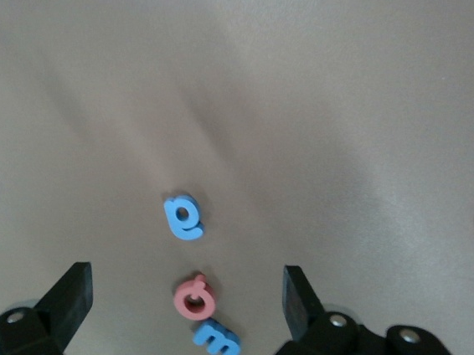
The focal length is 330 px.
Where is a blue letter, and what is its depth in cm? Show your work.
Location: (186, 227)
Edges: (179, 196), (188, 240)
Size in pixels = sqrt((188 - 179)**2 + (240 - 196)**2) = 45 px
Physical size ~ 3.4 cm
Distance from the camera = focal length * physical size / size in pixels = 330 * 3.4 / 45 = 24.9 cm
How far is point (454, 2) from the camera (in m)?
0.179
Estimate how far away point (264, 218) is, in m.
0.235
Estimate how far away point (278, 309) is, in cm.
25.6
